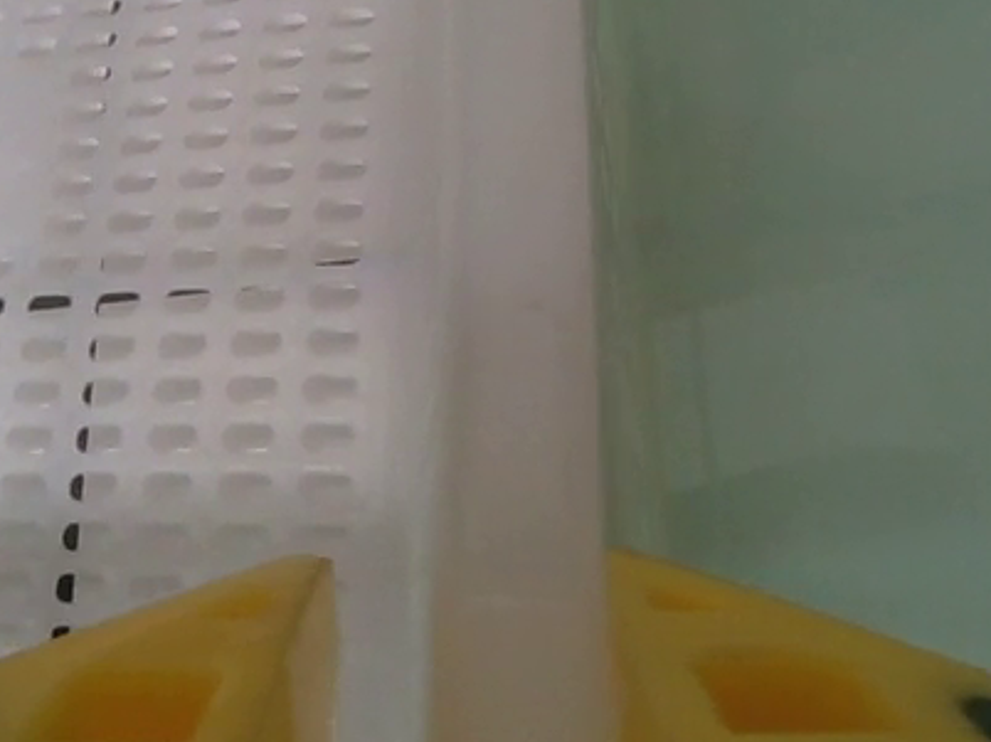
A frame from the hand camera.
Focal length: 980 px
Operator: Before grasping the mint-green tray near 878,134, what lateral and vertical alignment move is needed? Use inches.
Robot: About 3.4 inches to the right and 0.2 inches up.
Operator: After going 7 inches forward, am I still short of the mint-green tray near 878,134? (Y/N)
Robot: N.
